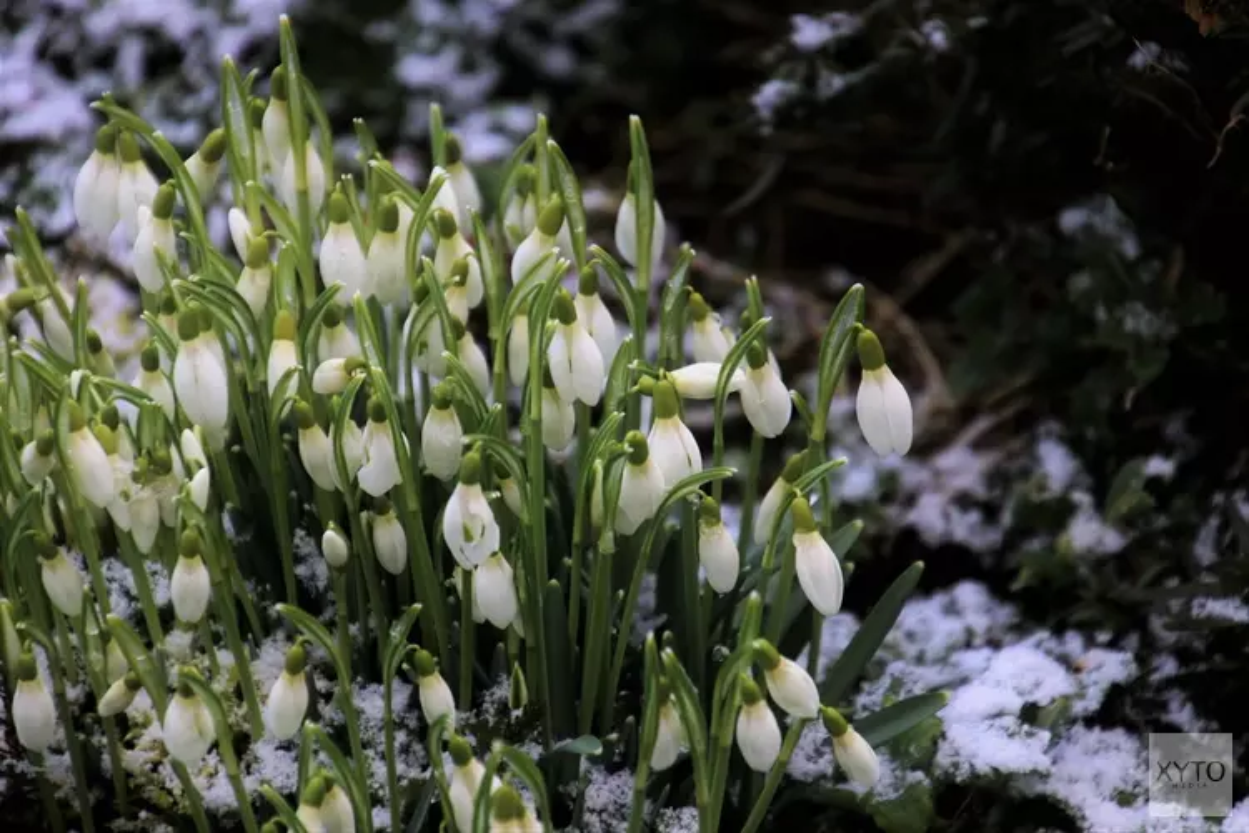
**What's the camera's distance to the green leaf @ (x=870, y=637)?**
I'd estimate 0.504 metres.

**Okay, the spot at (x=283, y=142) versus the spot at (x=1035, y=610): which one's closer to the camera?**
The spot at (x=283, y=142), it seems.

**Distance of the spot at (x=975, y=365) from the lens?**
It's roughly 0.685 metres from the lens.

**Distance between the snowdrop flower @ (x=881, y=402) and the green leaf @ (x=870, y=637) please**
About 0.076 metres.

